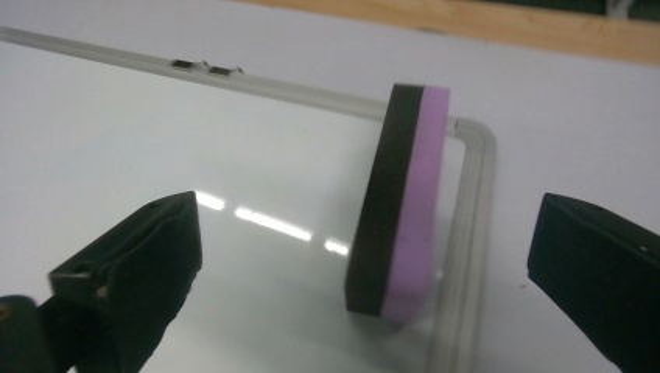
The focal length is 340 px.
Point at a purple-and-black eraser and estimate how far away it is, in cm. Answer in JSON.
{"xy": [391, 263], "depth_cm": 12.7}
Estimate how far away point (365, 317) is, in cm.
16.1
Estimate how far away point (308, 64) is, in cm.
27.5
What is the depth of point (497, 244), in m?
0.182
